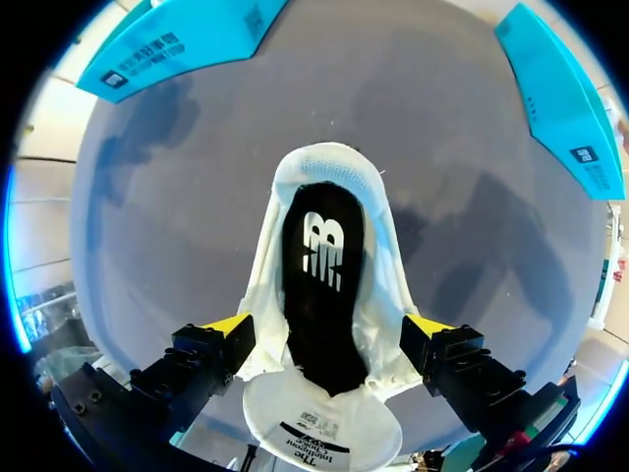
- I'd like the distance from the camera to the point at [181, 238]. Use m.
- Looks like 0.194m.
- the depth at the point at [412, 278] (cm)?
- The point at [412, 278] sits about 19.3cm away.
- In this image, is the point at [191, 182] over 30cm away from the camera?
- no
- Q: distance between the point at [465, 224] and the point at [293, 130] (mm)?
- My estimate is 201mm.
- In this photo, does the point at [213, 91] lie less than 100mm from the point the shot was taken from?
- no
